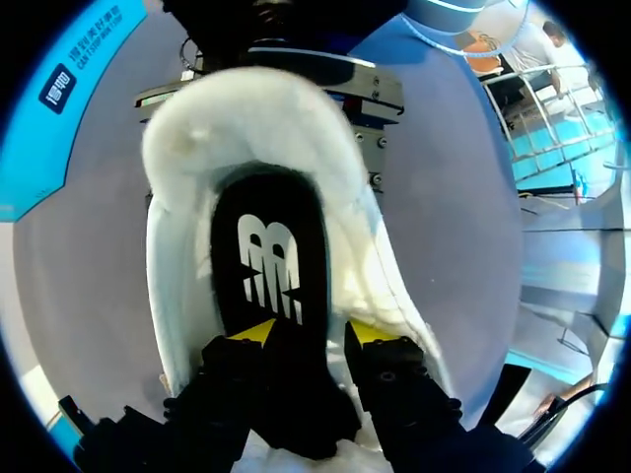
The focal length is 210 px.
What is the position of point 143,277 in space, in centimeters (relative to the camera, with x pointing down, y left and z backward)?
(2.8, 13.3, -12.1)

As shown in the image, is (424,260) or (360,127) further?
(424,260)

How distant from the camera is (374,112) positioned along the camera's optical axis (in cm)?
7.8

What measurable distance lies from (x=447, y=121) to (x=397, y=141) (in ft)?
0.324

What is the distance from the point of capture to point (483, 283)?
189mm

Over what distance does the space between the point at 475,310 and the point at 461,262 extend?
2.95 inches

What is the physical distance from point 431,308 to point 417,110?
20.5cm

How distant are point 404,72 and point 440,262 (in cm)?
22.4

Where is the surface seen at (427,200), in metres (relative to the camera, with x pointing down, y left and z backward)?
(-0.038, -0.104, -0.169)

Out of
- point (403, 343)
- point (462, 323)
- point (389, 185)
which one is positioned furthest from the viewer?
point (462, 323)

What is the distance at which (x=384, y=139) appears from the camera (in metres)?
0.093

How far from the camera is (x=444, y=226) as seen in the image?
0.569ft

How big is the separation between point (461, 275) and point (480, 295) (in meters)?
0.056

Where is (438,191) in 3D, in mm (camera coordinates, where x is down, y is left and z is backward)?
(-48, -121, -173)

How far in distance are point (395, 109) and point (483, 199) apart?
0.204 m

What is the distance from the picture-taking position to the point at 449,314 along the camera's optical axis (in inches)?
6.93

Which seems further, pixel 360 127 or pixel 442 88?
pixel 442 88

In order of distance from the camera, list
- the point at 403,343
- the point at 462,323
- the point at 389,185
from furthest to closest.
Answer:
the point at 462,323, the point at 389,185, the point at 403,343

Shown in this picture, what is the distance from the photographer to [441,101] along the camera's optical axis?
181 millimetres

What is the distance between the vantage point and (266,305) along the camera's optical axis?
10.9 centimetres

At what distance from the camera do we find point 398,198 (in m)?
0.163

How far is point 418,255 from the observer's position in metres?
0.166

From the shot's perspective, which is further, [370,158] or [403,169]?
[403,169]
